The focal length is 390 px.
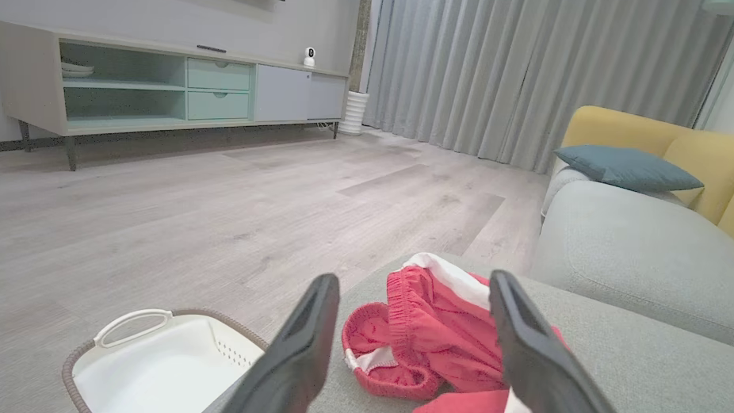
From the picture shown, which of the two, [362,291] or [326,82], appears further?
[326,82]

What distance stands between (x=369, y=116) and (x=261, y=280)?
3.363 meters

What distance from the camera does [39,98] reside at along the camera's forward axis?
156.9 cm

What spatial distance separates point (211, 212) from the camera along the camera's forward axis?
1484 millimetres

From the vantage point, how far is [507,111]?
3.610 meters

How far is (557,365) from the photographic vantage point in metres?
0.064

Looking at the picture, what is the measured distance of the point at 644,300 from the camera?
23.81 inches

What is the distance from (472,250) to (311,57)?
7.297 feet

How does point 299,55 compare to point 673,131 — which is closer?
point 673,131

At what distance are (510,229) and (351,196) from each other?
79.6cm

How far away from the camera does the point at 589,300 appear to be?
485 mm

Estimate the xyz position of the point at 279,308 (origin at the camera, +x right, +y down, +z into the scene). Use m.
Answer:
(-0.220, 0.259, 0.987)

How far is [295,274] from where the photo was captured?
1.150 metres

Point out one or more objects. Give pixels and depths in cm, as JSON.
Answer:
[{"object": "blue pillow", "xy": [625, 168], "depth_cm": 154.3}, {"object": "low TV stand", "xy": [143, 84], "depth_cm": 182.0}]

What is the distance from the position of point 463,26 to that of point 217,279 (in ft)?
11.214

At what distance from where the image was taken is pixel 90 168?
171.6 centimetres

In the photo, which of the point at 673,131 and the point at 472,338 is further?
the point at 673,131

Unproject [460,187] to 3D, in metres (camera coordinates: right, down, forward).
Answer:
(0.606, -0.123, 2.485)
